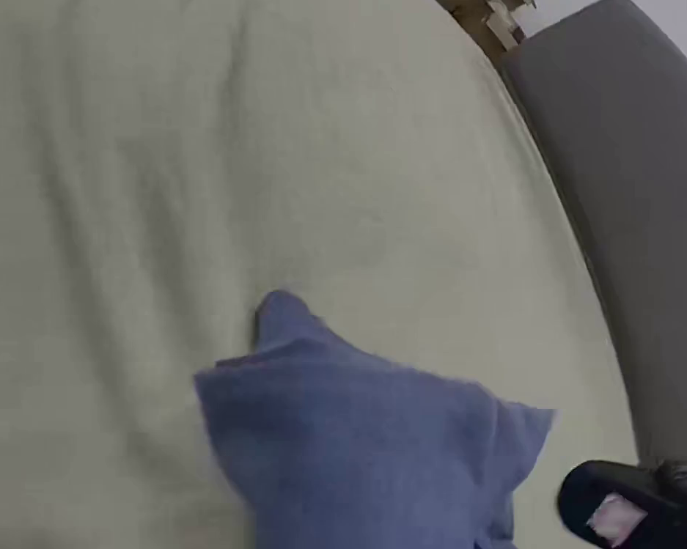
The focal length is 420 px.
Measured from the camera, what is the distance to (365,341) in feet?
0.801

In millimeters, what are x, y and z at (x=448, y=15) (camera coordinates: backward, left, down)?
(-1062, -281, -771)

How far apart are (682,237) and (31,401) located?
3.347 feet

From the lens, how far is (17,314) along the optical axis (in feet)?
0.413

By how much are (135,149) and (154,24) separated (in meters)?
0.120

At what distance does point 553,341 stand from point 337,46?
0.433 m

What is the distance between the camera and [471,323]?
345mm

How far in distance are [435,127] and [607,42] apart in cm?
90.1

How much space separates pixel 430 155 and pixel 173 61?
0.286 metres

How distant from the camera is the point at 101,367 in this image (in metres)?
0.140

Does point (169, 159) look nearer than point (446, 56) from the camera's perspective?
Yes

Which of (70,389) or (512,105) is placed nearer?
(70,389)

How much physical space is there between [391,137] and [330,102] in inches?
3.05

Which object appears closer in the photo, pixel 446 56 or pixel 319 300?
pixel 319 300

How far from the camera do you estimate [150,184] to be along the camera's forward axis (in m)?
0.190

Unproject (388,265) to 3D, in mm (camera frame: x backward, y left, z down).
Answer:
(-296, -32, -7)

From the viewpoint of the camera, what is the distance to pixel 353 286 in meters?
0.260

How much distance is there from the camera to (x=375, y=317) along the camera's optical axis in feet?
0.856

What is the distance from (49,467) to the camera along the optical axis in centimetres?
11.1

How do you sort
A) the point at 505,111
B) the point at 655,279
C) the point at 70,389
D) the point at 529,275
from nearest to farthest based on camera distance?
the point at 70,389 < the point at 529,275 < the point at 655,279 < the point at 505,111

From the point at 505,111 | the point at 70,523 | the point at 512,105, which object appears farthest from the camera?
the point at 512,105

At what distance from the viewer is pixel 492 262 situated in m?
0.436

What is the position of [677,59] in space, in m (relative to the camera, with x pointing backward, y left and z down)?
(-0.767, -0.819, -0.616)
